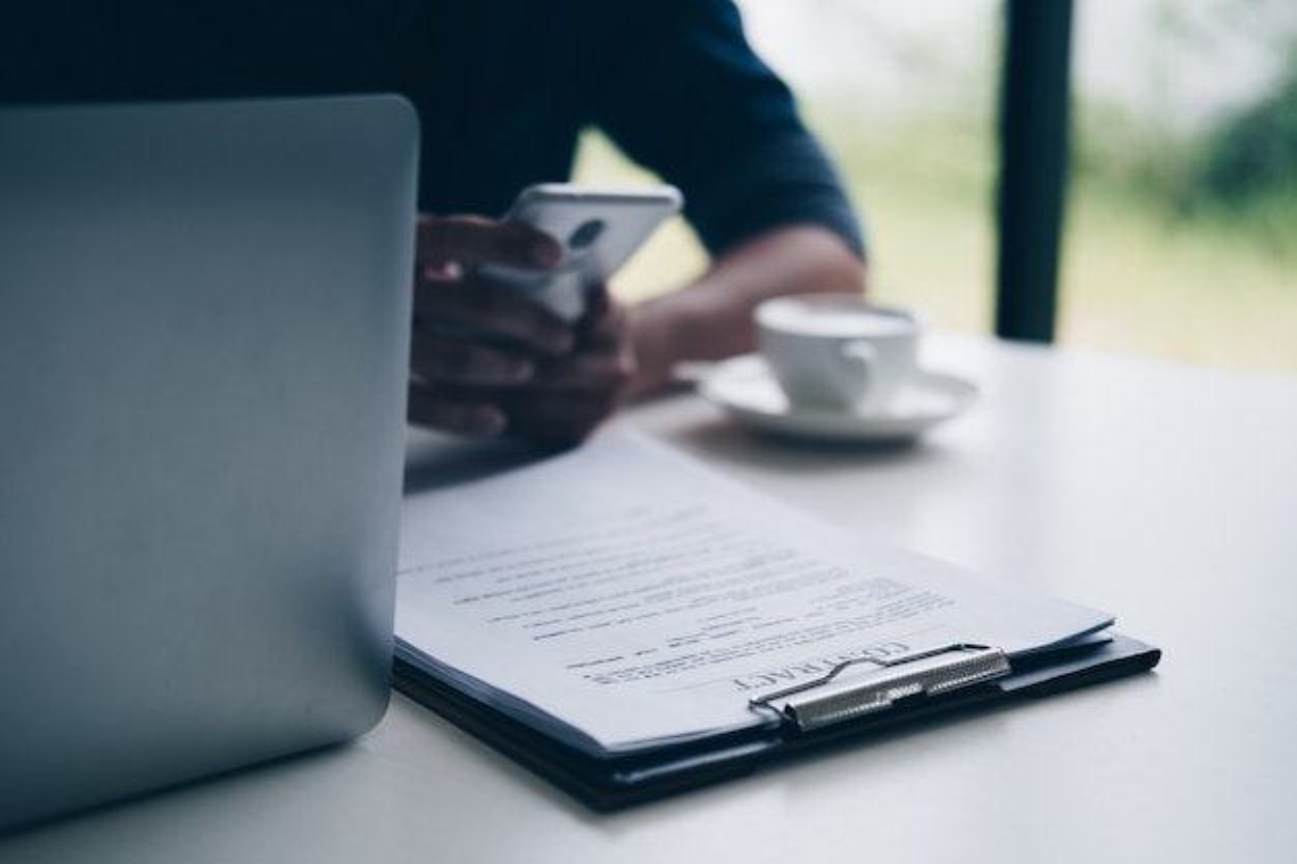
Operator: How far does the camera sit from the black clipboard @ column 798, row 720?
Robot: The camera is 0.793 m from the black clipboard @ column 798, row 720.
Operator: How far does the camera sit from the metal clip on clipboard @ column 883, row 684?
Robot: The camera is 0.812 m from the metal clip on clipboard @ column 883, row 684.
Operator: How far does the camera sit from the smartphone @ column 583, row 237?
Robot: The camera is 1.066 m from the smartphone @ column 583, row 237.
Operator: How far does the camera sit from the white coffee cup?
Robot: The camera is 1.169 m from the white coffee cup.
